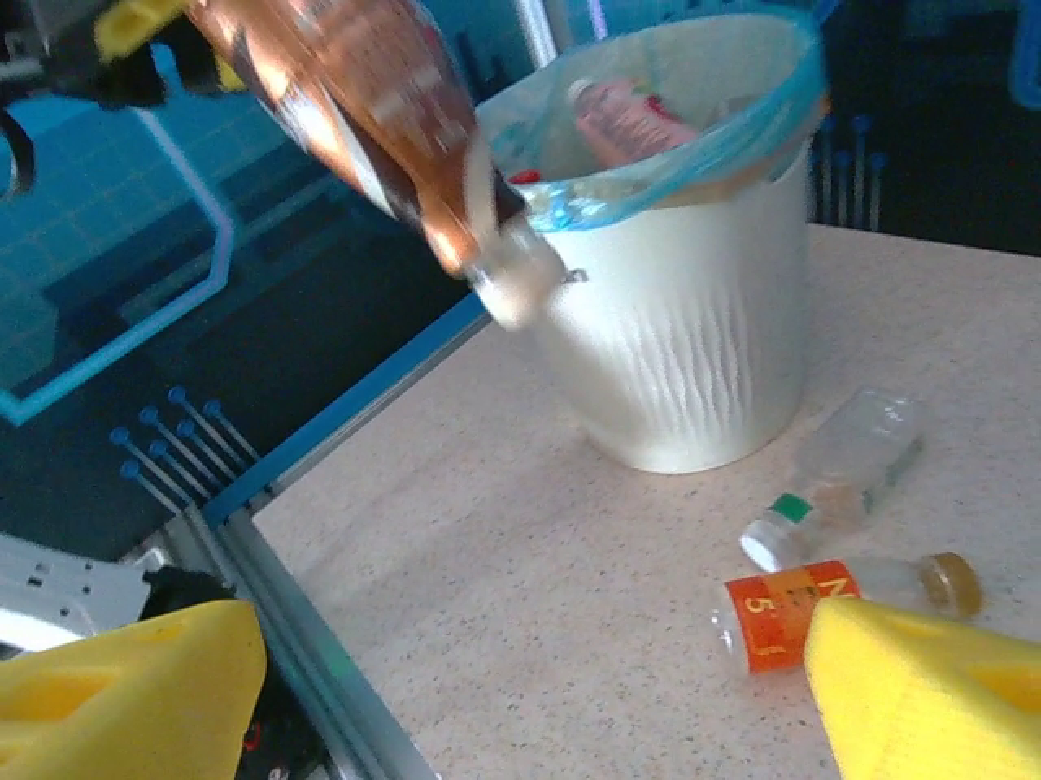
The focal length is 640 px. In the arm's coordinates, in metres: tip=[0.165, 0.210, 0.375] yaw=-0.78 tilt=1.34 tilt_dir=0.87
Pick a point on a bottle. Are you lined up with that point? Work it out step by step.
Bottle: at (392, 122)
Going straight down, the gripper lands: below the picture
Offset right in the picture ≈ -0.030 m
Offset up in the picture ≈ 0.149 m
Picture right, in the arm's axes = (cos(yaw), sin(yaw)) = (cos(-0.78), sin(-0.78)) = (0.711, -0.703)
Picture up, in the arm's axes = (-sin(yaw), cos(yaw)) = (0.703, 0.711)
Move = offset right * picture right + offset up * picture up = -0.030 * (0.711, -0.703) + 0.149 * (0.703, 0.711) = (0.083, 0.127) m
New position = tip + move = (0.165, 0.210) + (0.083, 0.127) = (0.248, 0.337) m
Length of the move = sqrt(0.083^2 + 0.127^2) = 0.152 m
Lined up (within 0.02 m)? 0.152 >= 0.02, so no
